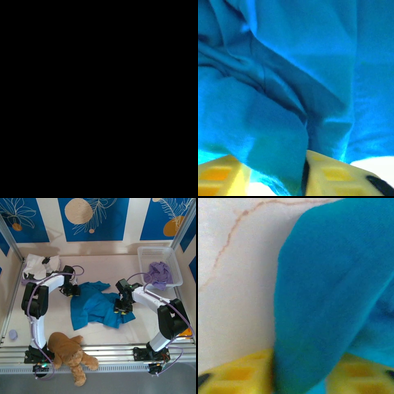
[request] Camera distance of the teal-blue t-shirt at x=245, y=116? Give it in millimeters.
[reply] 72 mm
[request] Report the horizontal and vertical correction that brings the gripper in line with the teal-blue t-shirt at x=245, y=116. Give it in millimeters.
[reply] Left by 14 mm, up by 34 mm
